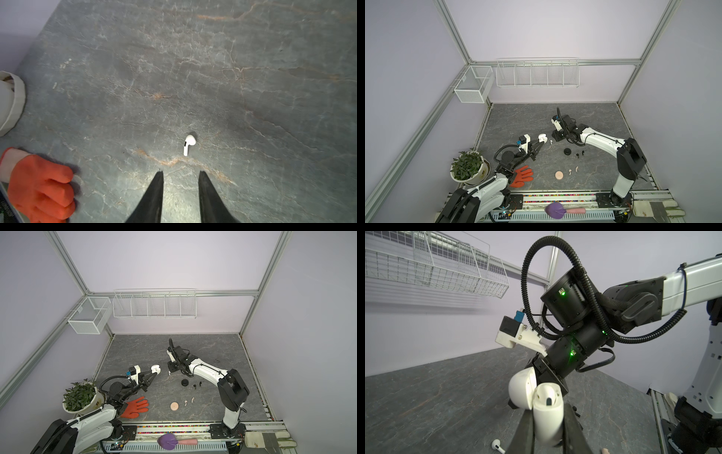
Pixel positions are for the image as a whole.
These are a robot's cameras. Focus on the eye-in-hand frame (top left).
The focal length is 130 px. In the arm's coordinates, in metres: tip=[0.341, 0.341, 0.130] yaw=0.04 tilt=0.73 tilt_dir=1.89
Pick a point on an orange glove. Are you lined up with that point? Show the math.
Orange glove: pixel (40, 185)
Going straight down, the gripper lands at: (195, 156)
Error right in the picture: about -0.291 m
Error up in the picture: about -0.052 m
Picture right, in the arm's axes = (cos(yaw), sin(yaw)) = (cos(0.04), sin(0.04)) = (0.999, 0.040)
Picture up, in the arm's axes = (-sin(yaw), cos(yaw)) = (-0.040, 0.999)
Move = error right * picture right + error up * picture up = -0.291 * (0.999, 0.040) + (-0.052) * (-0.040, 0.999) = (-0.289, -0.064) m
Goal = tip + move = (0.341, 0.341) + (-0.289, -0.064) = (0.052, 0.277) m
Length of the move = sqrt((-0.289)^2 + (-0.064)^2) = 0.296 m
Lined up (within 0.02 m)? 0.296 >= 0.02, so no
